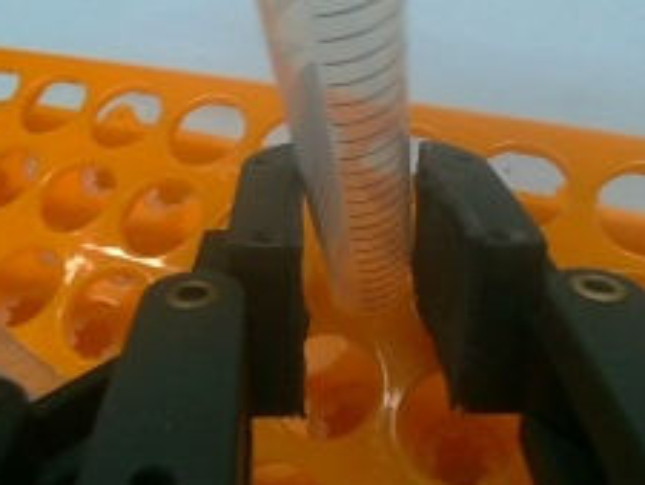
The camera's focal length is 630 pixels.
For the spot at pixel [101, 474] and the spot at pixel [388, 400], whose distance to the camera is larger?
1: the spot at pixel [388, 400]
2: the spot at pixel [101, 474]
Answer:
1
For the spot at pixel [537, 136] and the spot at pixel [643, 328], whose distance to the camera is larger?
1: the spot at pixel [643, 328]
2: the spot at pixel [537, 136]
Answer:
2
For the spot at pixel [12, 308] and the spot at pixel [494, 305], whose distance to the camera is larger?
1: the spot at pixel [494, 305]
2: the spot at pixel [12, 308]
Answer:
2
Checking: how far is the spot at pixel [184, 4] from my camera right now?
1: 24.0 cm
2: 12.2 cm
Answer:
1
